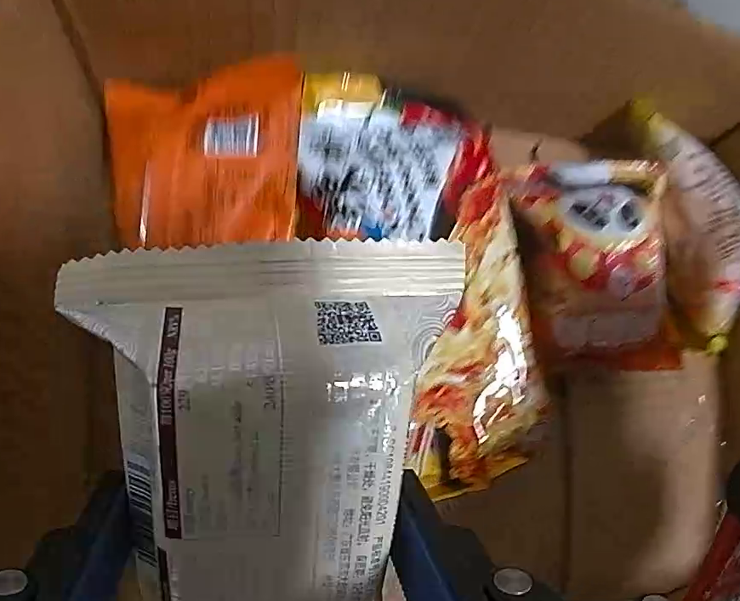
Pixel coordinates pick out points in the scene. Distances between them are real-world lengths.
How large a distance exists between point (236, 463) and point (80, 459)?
0.364ft

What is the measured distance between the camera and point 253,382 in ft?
0.266

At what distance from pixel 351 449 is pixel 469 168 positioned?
0.428ft

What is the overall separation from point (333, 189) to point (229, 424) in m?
0.104

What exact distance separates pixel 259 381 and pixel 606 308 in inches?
6.04

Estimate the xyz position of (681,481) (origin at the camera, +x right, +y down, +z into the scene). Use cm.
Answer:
(16.9, 8.7, 22.8)

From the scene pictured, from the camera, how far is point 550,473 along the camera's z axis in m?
0.210

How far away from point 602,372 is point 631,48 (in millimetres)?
141

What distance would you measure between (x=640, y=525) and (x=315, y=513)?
0.208 m

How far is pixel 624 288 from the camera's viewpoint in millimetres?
185

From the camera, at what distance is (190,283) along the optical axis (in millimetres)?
89

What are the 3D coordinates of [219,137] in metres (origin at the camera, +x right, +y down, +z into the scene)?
(-0.046, -0.052, 0.155)

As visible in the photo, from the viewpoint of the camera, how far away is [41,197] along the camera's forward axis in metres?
0.137

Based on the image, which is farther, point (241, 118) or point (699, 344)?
point (699, 344)

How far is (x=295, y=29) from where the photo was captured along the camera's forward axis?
163 mm

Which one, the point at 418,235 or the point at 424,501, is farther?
the point at 418,235

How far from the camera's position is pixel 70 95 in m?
0.151

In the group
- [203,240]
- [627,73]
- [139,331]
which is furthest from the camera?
[627,73]

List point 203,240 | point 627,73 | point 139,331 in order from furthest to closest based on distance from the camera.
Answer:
point 627,73
point 203,240
point 139,331

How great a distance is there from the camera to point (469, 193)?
184 millimetres

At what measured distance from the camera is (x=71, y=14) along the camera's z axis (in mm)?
130

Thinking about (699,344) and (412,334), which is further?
(699,344)

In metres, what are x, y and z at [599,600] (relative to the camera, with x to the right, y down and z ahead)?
(0.118, 0.137, 0.204)
